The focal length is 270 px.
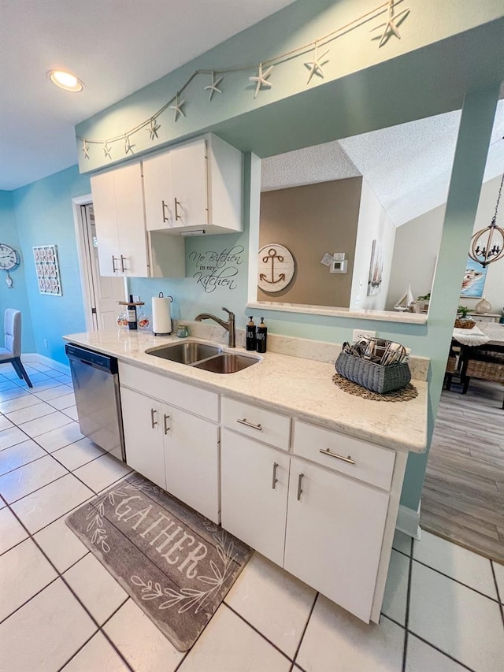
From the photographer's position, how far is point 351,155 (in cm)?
221

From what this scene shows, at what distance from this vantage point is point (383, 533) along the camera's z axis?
963mm

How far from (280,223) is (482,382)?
3.66 metres

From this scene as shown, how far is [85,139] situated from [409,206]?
5212 millimetres

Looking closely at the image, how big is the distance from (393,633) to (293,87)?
2335 millimetres

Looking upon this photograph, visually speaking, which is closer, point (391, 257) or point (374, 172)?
point (374, 172)

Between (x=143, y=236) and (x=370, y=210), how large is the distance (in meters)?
2.84

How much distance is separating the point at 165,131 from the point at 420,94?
133 centimetres

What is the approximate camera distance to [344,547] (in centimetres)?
106

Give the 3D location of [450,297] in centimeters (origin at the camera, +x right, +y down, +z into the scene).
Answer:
(96, -19, 130)

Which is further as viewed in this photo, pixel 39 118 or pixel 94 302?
pixel 94 302

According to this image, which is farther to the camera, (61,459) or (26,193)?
(26,193)

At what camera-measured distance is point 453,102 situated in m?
1.19

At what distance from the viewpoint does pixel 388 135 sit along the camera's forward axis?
6.65 ft

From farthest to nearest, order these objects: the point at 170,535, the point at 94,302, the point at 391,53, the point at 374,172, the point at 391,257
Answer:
1. the point at 391,257
2. the point at 94,302
3. the point at 374,172
4. the point at 170,535
5. the point at 391,53

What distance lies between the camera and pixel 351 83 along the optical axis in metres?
1.08

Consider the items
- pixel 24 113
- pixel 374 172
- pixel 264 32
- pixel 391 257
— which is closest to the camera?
pixel 264 32

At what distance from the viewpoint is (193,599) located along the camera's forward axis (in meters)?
1.22

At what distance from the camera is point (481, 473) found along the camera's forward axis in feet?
6.77

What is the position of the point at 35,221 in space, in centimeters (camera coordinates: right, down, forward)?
(-298, -157, 370)

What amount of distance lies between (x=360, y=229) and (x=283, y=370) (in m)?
2.28

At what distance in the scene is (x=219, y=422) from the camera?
133 cm

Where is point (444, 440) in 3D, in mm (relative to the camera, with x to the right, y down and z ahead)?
(1757, 956, 2455)
